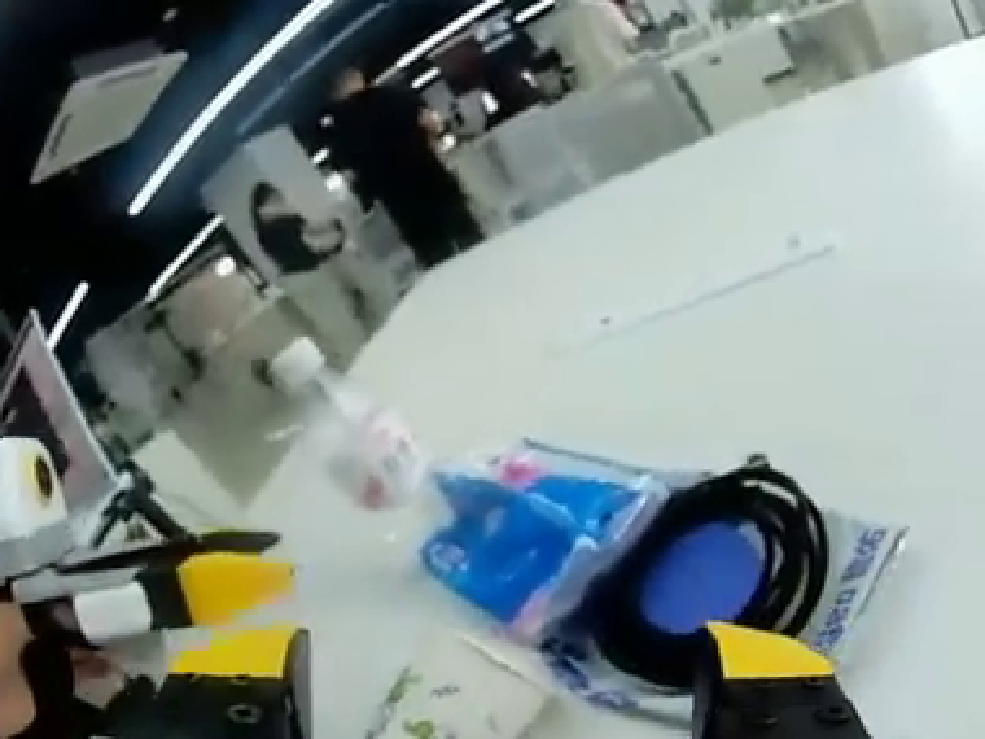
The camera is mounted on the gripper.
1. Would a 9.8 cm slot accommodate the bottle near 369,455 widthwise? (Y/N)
Y
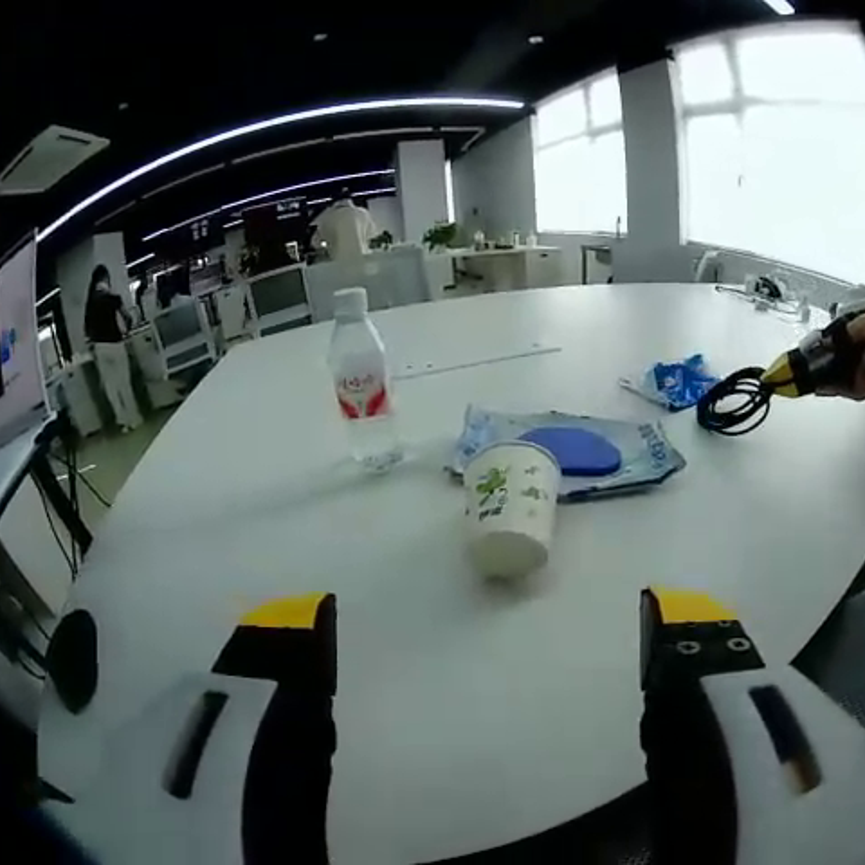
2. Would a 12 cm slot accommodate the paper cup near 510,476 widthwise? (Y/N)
Y
